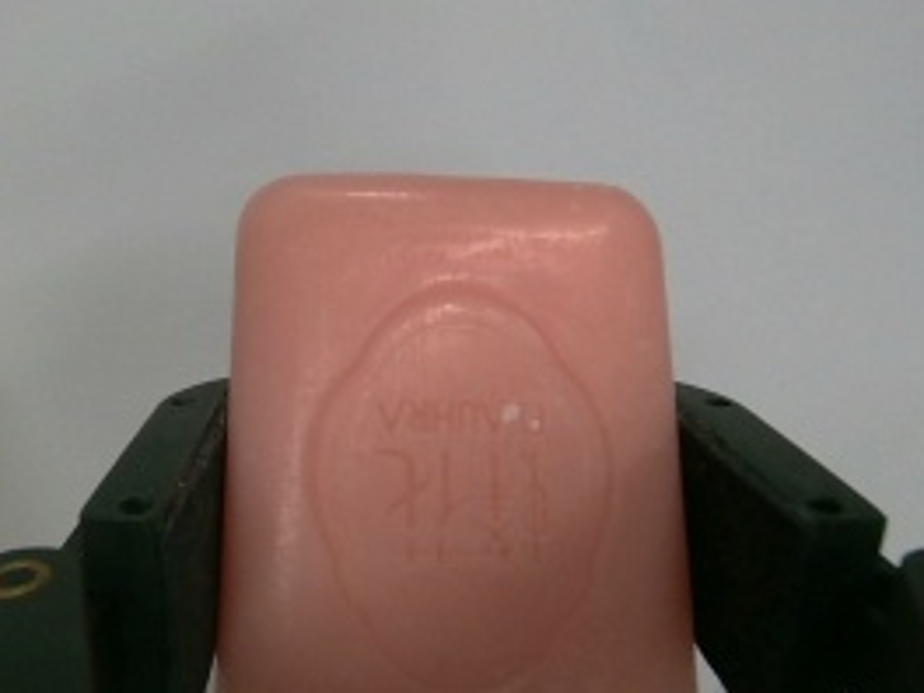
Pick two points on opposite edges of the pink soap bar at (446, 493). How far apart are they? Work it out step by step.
Actual size ≈ 4.4 cm
Opposite edges: (229, 493), (677, 493)
Apparent size = 677 − 229 = 448 px
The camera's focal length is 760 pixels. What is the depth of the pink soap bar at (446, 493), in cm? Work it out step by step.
Depth = focal length × actual size / apparent size = 760 × 4.4 / 448 = 7.5 cm
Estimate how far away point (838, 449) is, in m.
0.169
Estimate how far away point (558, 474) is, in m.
0.072
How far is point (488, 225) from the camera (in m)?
0.077
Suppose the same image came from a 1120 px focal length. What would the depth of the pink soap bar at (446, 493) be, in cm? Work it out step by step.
Depth = focal length × actual size / apparent size = 1120 × 4.4 / 448 = 11.0 cm
